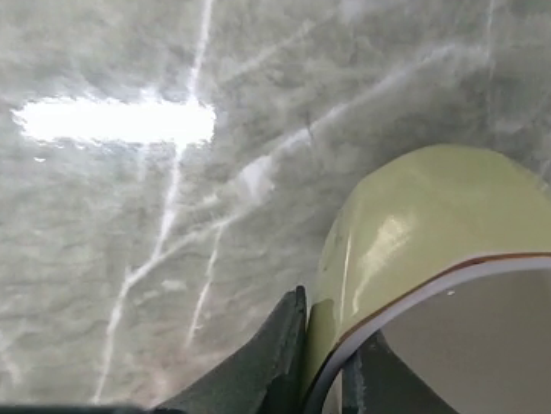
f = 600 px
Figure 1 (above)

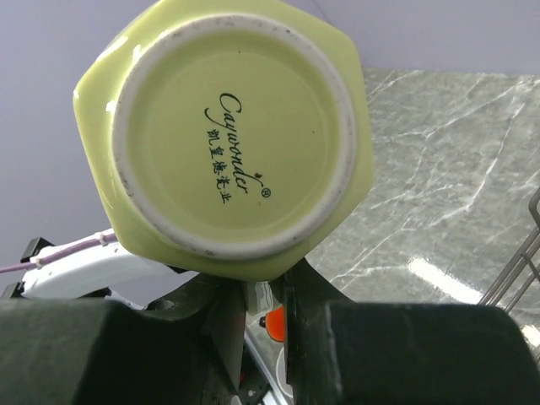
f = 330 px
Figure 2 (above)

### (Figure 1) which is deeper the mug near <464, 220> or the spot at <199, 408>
mug near <464, 220>

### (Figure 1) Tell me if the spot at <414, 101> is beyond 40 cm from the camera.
no

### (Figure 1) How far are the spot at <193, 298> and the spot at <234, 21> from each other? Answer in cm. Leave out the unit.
10.7

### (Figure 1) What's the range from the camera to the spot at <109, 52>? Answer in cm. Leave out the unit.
20.0

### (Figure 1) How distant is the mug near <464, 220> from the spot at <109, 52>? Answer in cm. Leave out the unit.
13.2

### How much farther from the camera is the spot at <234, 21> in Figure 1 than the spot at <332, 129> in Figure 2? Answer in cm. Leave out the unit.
11.5

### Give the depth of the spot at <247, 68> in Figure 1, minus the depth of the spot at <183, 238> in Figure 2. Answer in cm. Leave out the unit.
12.4

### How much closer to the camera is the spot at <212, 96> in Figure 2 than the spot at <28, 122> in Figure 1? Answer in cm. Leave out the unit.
13.3

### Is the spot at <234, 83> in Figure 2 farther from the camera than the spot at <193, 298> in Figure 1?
no

